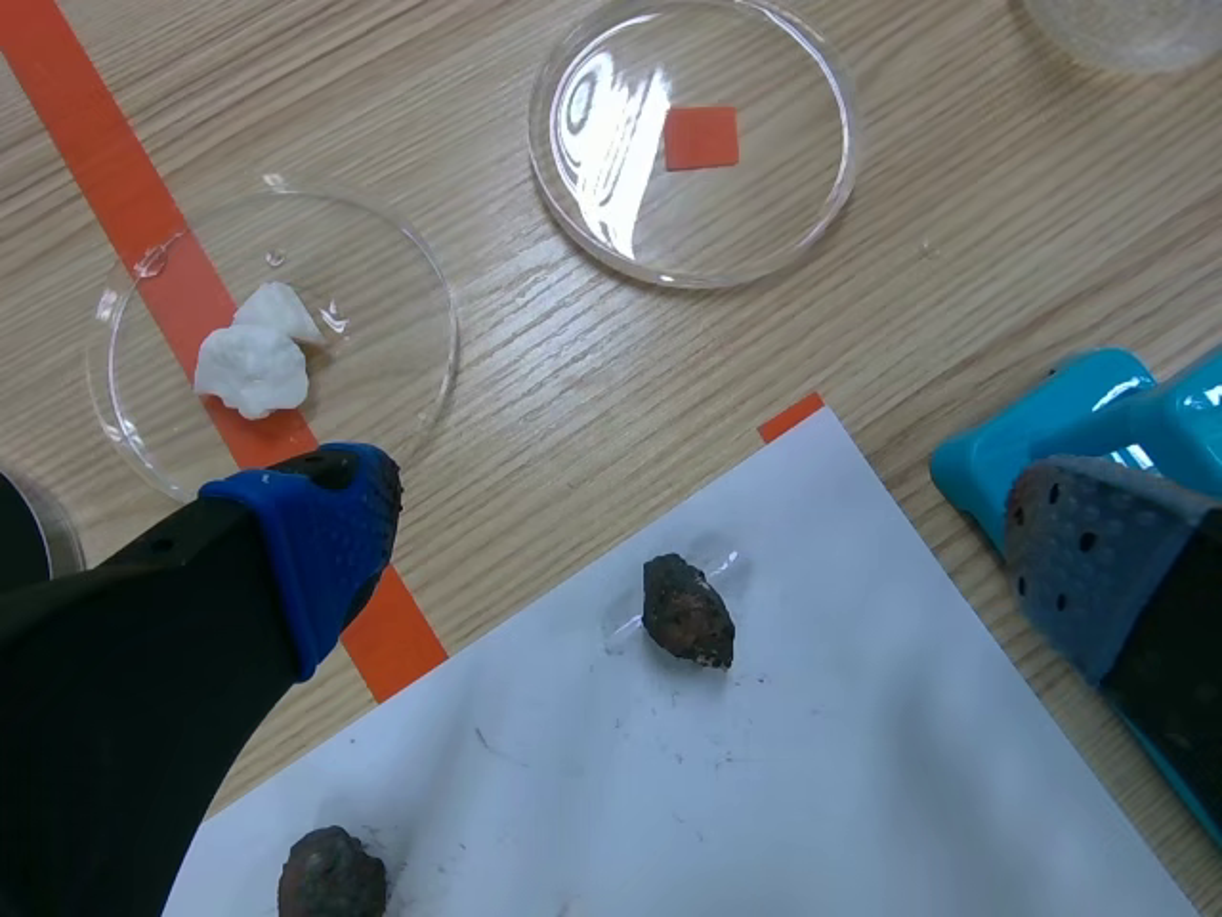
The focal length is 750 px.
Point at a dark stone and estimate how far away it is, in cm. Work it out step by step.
Position in the image: (686, 608)
Endpoints: (686, 660), (690, 565)
Span in the image = √((690 - 686)² + (660 - 565)²) = 95 px
Real span ≈ 2.2 cm
Depth = focal length · real span / span in the image = 750 · 2.2 / 95 = 17.4 cm
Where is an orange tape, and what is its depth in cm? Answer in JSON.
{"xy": [86, 106], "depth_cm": 21.0}
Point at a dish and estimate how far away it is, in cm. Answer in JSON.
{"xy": [411, 287], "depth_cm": 20.2}
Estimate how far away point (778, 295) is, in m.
0.205
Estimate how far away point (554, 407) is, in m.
0.197
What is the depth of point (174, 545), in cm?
7.7
